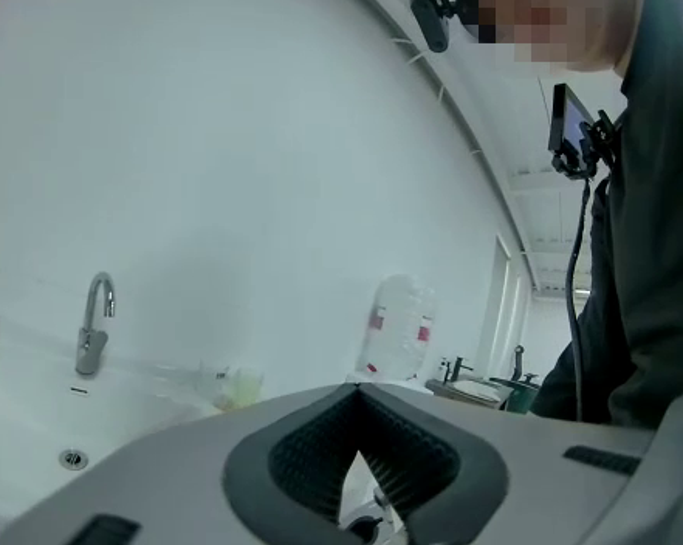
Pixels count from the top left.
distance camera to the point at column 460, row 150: 1.740 m
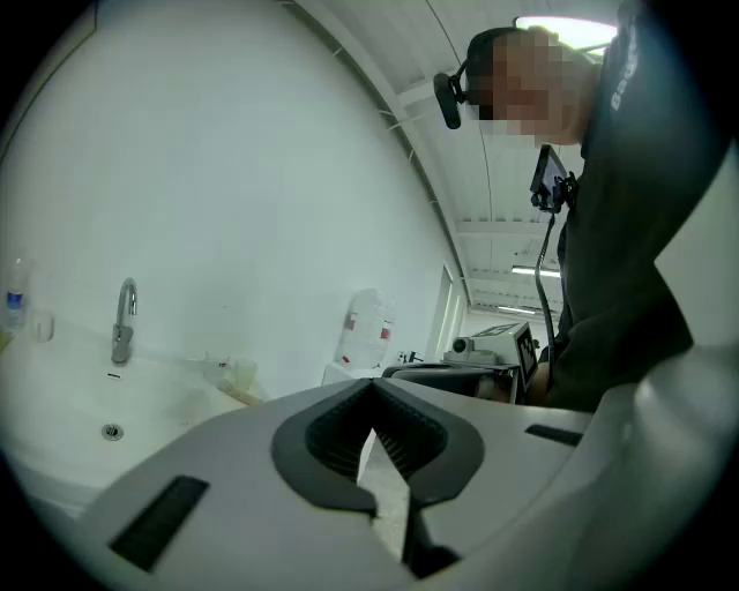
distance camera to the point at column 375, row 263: 1.279 m
